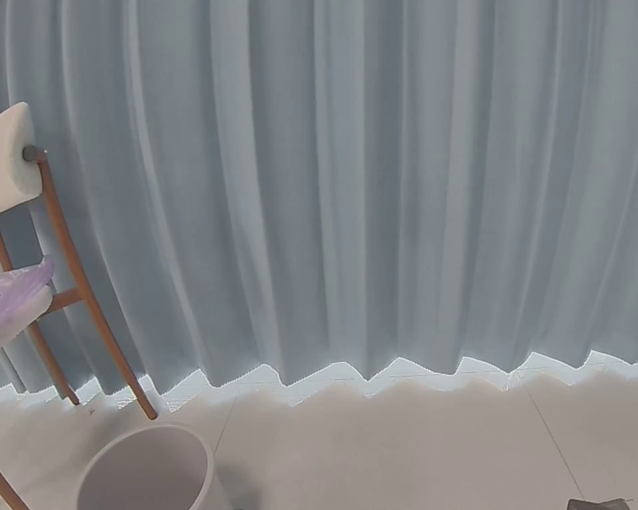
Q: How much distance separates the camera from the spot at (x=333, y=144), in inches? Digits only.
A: 28.1
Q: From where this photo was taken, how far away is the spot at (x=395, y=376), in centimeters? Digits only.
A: 83.9
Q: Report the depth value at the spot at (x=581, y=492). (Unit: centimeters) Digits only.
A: 40.0
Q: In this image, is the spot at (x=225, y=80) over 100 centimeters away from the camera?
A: No.
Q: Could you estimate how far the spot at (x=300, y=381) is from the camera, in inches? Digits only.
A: 35.1
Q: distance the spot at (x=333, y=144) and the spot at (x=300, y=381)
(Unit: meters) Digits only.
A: 0.586
